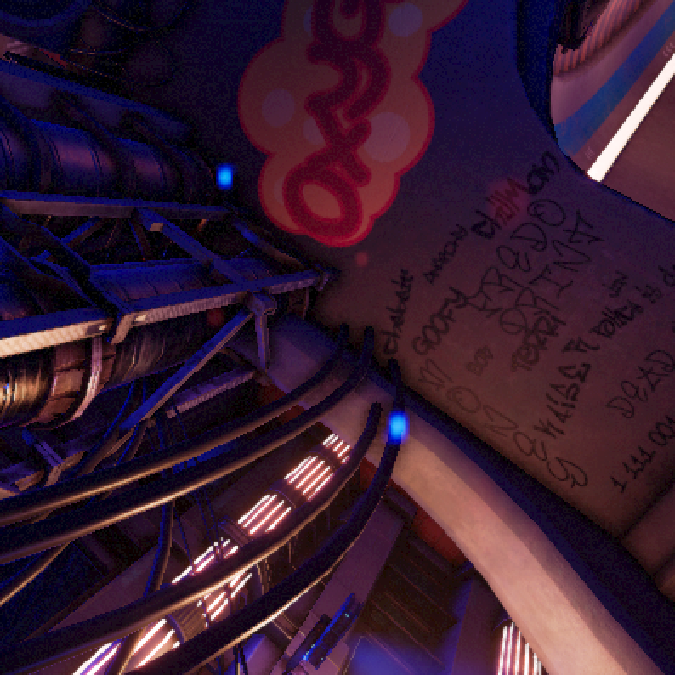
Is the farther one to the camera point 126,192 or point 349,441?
point 349,441

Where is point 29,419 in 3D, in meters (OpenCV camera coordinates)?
(-2.92, 0.75, 5.05)

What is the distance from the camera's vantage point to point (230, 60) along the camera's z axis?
407 inches

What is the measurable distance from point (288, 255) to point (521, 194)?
4013mm

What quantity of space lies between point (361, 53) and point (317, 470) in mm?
8003

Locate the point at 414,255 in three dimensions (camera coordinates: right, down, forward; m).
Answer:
(1.35, -1.51, 9.79)

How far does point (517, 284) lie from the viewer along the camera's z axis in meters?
9.28

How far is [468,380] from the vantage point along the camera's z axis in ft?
32.4

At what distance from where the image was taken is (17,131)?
20.6ft

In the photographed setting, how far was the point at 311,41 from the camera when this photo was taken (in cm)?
969

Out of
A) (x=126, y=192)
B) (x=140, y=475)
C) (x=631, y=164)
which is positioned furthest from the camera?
(x=631, y=164)

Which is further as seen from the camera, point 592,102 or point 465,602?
point 592,102

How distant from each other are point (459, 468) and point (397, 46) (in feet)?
23.3

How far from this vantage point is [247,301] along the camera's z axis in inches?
279

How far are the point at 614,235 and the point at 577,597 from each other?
5.14m

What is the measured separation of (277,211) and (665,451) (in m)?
7.69

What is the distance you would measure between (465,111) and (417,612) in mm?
9282

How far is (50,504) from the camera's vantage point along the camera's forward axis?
13.0 ft

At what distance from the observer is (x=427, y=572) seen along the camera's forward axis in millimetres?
12406

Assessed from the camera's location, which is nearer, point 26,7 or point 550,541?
point 550,541

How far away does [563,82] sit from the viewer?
20.2m

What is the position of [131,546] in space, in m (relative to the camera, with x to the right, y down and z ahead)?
(-3.28, 3.26, 8.76)

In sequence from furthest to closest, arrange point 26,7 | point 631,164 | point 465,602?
point 631,164 → point 465,602 → point 26,7
